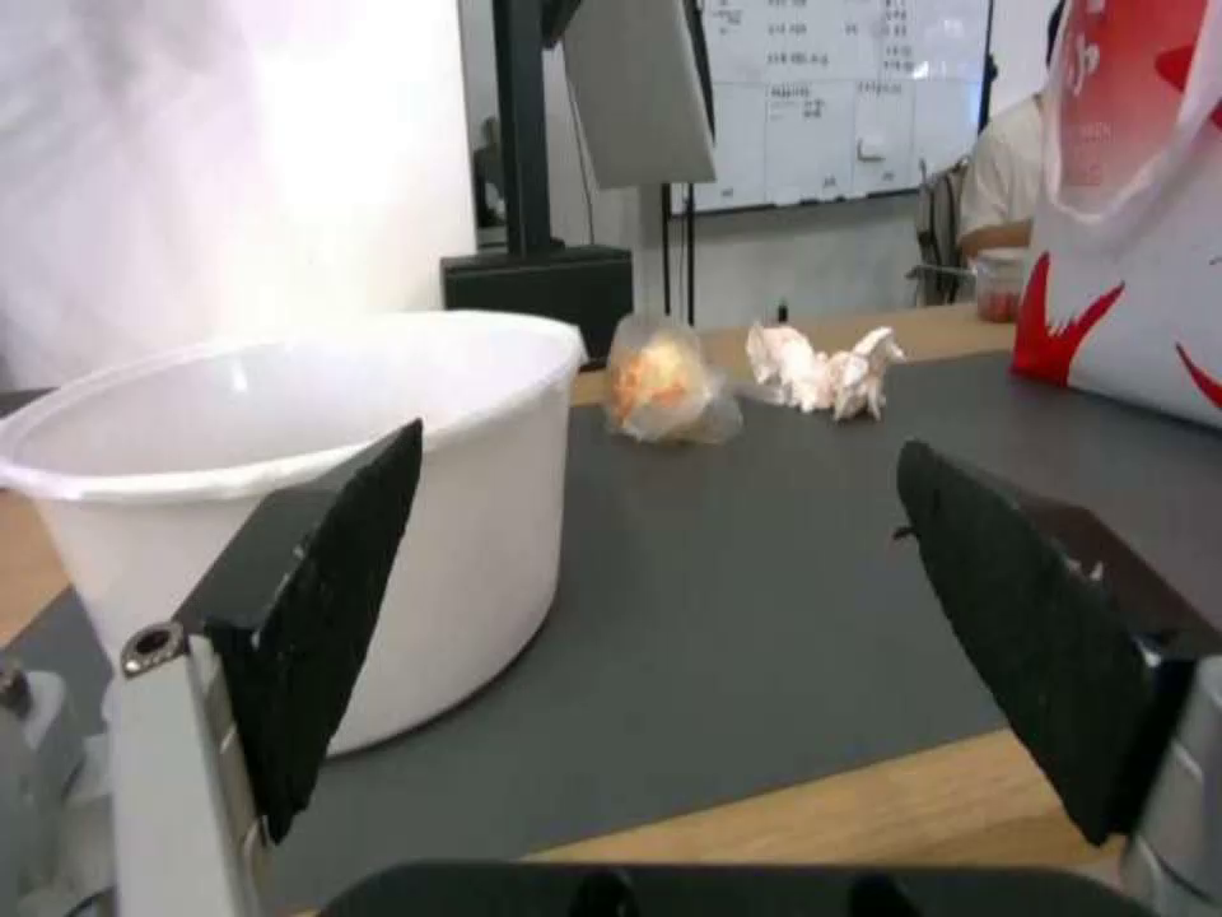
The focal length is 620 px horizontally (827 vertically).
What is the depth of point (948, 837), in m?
0.187
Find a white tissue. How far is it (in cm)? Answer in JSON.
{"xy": [842, 383], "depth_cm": 47.4}
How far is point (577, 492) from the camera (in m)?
0.399
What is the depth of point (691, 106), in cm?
171.5
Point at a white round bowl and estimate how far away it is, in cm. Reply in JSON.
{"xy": [154, 492], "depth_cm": 16.4}
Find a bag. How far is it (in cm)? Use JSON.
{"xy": [1122, 301], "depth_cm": 44.5}
